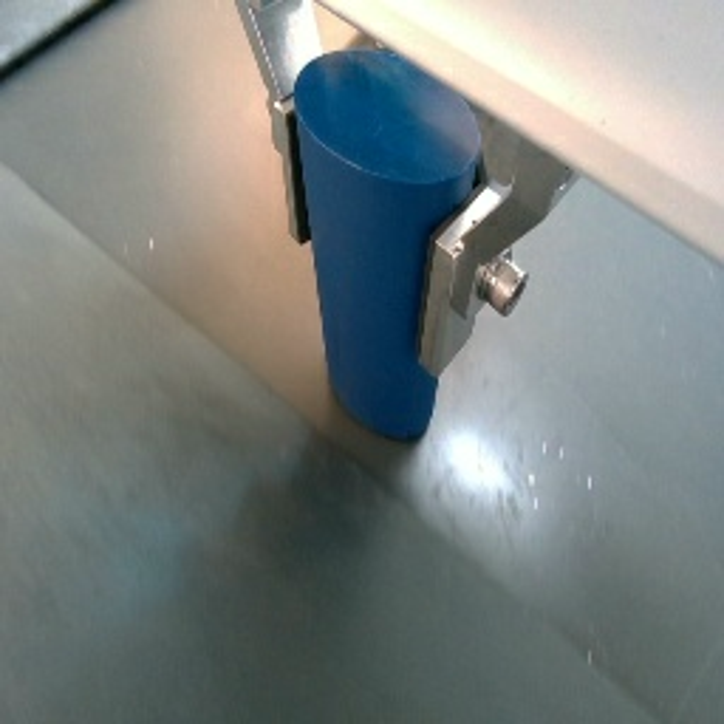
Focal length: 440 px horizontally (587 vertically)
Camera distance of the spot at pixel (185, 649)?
90 mm

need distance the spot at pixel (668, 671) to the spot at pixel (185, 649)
165 mm

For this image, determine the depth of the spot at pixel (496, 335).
211 mm

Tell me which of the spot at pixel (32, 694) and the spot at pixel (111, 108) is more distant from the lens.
The spot at pixel (111, 108)

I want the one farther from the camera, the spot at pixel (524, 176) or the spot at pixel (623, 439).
The spot at pixel (623, 439)

